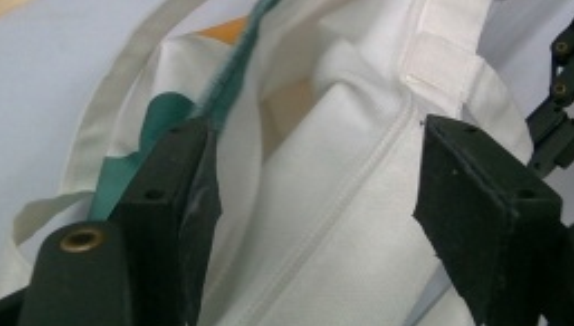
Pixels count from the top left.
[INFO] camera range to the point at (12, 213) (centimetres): 32
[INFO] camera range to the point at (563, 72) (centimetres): 25
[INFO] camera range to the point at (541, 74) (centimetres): 39
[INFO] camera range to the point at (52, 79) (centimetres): 36
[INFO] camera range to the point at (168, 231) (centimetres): 7
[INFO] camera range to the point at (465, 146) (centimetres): 9
